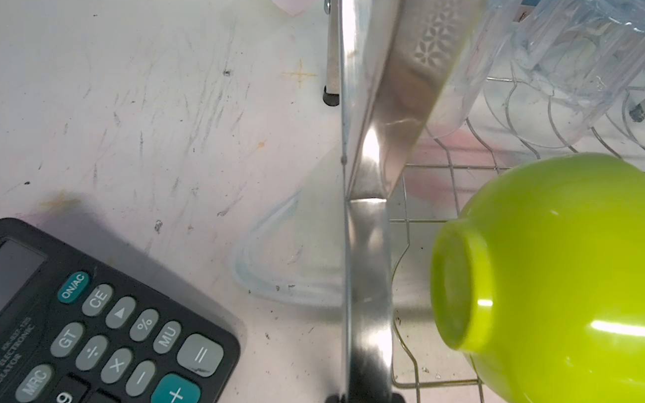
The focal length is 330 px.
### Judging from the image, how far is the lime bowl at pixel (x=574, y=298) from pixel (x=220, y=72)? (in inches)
I get 11.6 inches.

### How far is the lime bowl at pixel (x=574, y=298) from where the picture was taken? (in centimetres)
The lime bowl at pixel (x=574, y=298) sits about 8.5 centimetres away.

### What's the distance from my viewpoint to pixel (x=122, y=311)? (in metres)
About 0.201 metres from the camera.

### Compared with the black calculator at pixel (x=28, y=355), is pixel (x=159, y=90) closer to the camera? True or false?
false

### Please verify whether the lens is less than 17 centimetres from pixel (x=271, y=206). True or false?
false

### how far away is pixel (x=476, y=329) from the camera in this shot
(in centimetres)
Looks like 9.8 centimetres.

